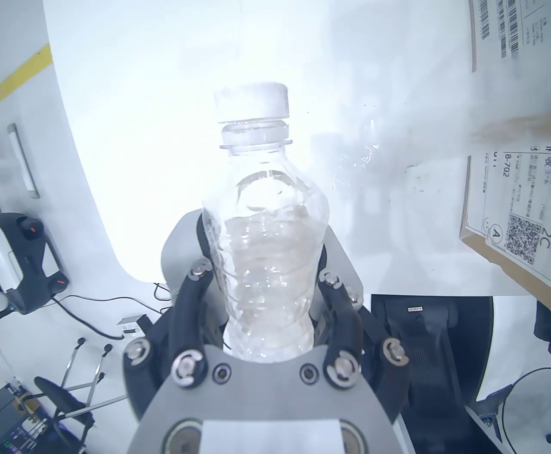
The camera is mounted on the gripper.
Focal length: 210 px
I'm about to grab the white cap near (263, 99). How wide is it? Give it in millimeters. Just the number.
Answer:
14
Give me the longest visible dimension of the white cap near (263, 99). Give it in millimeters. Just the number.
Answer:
32
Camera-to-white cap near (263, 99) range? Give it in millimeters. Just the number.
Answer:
84
